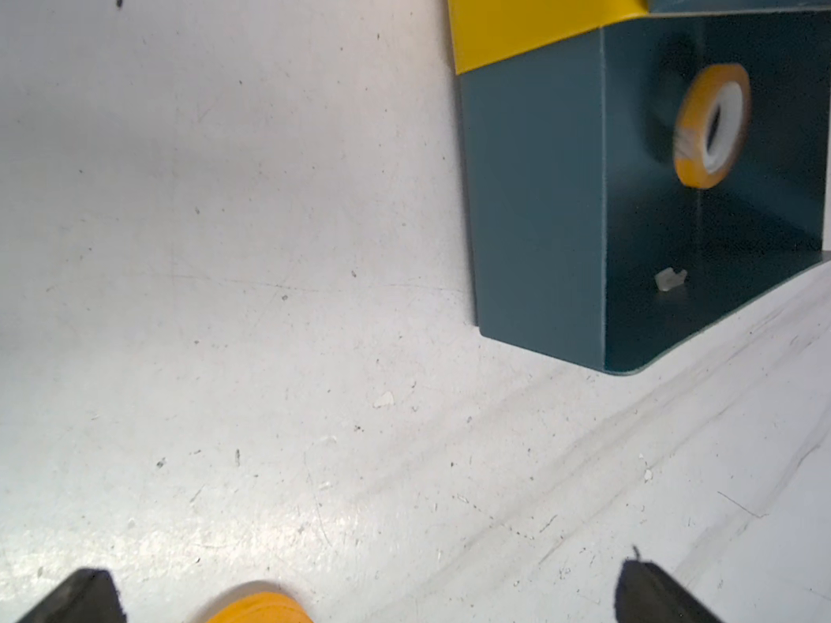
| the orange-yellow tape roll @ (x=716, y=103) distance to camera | 24.2 centimetres. |
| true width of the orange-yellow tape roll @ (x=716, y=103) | 3.4 centimetres. |
